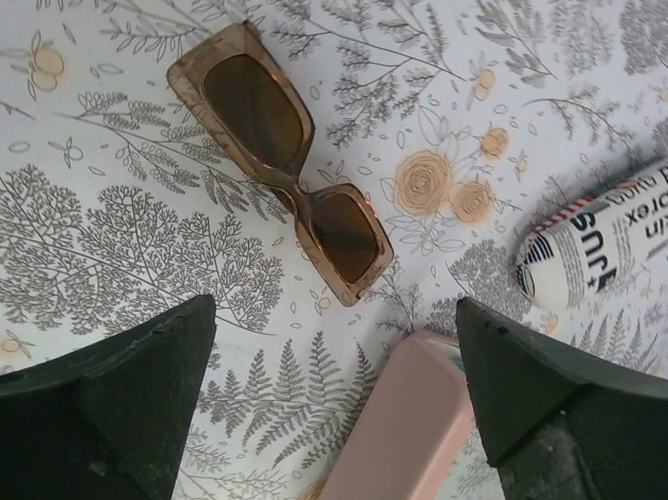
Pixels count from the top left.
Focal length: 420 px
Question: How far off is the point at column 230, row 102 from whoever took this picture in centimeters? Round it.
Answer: I'd say 18 cm.

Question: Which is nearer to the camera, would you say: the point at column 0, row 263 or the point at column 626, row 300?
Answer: It looks like the point at column 0, row 263 is nearer.

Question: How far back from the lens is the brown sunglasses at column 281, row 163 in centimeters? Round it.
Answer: The depth is 19 cm.

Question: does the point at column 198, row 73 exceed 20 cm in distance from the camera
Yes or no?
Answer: No

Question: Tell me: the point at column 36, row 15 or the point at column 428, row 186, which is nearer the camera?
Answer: The point at column 36, row 15 is closer to the camera.

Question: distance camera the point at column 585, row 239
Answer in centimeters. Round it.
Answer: Roughly 27 cm.

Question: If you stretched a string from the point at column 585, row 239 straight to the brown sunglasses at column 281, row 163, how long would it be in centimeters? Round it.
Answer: Roughly 21 cm.

